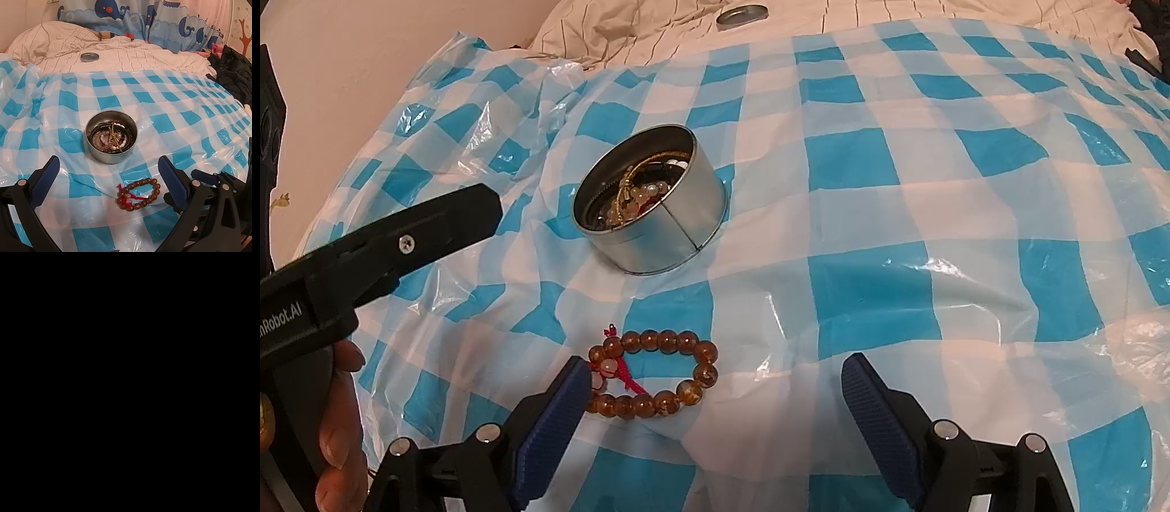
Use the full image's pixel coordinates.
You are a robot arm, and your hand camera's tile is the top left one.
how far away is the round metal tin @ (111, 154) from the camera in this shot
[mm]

Around 194 mm.

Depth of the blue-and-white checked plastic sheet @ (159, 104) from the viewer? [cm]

Around 33.8 cm.

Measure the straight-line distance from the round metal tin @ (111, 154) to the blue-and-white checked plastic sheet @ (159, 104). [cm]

Around 23.0 cm.

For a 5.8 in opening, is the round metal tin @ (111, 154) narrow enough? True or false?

True.

